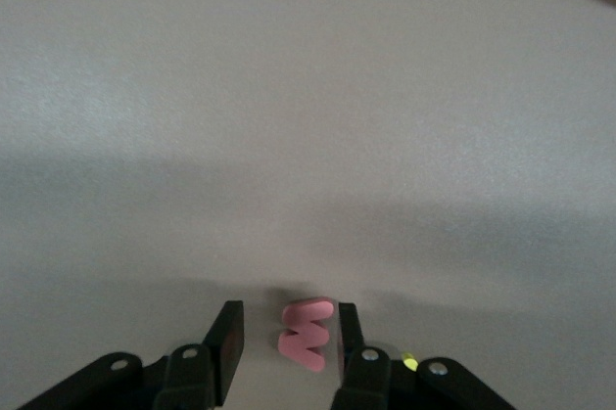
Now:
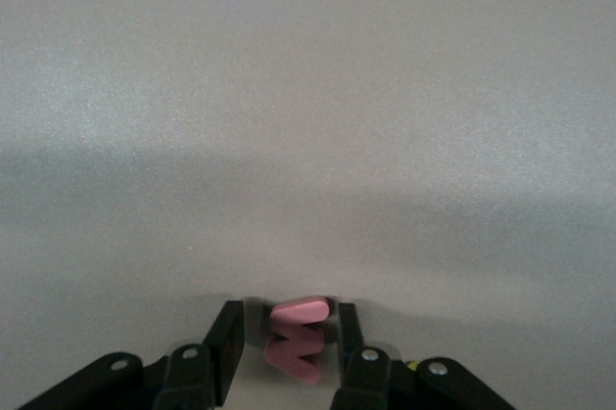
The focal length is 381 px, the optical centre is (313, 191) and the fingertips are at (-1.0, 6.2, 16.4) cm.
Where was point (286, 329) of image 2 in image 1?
[291, 322]
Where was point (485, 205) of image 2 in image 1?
[480, 212]
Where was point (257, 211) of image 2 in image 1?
[258, 216]
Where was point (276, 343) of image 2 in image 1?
[282, 335]
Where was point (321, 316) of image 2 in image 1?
[325, 313]
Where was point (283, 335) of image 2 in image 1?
[288, 327]
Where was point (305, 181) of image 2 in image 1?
[305, 188]
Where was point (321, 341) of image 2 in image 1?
[326, 335]
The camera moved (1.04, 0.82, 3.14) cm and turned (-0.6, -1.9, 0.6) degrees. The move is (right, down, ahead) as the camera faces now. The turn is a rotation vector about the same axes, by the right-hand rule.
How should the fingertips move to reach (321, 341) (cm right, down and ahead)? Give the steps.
Match in image 1: (326, 335)
Lens distortion: small
Corrected for the turn = (326, 335) rotated by (0.6, 1.9, -0.6) degrees = (340, 330)
Shift in x = 340 - 321 = 19 px
Pixels from centre = 340 - 313 = 27 px
Depth = (focal length * move right - pixels from centre * move ahead) / shift = (381 * 1.04 - 27 * 3.14) / 19 = (396.24 - 84.78) / 19 = 311.46 / 19 = 16.4 cm
Right of the camera = (x - centre x) * depth / focal length = (321 - 313) * 16.4 / 381 = 0.3 cm
Down from the camera = (y - centre y) * depth / focal length = (341 - 191) * 16.4 / 381 = 6.5 cm
From the fingertips = (right, down, depth) - fingertips = (0.3, 6.5, 16.4) - (-1.0, 6.2, 16.4) = (1.3, 0.3, 0.0) cm
Between the fingers? yes
